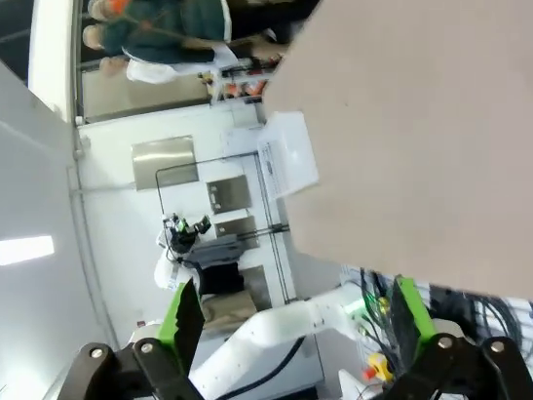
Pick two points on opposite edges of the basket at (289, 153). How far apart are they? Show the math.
Physical size ≈ 24.4 cm
Edges: (275, 113), (295, 192)
Apparent size = √((295 - 275)² + (192 - 113)²) = 81 px
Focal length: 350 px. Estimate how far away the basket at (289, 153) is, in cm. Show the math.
Distance from the camera = focal length × physical size / apparent size = 350 × 24.4 / 81 = 105.4 cm
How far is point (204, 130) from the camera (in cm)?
425.7
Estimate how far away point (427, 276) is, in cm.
54.8
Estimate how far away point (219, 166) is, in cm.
423.6
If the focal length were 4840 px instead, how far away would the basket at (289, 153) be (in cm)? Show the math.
Distance from the camera = focal length × physical size / apparent size = 4840 × 24.4 / 81 = 1458.0 cm
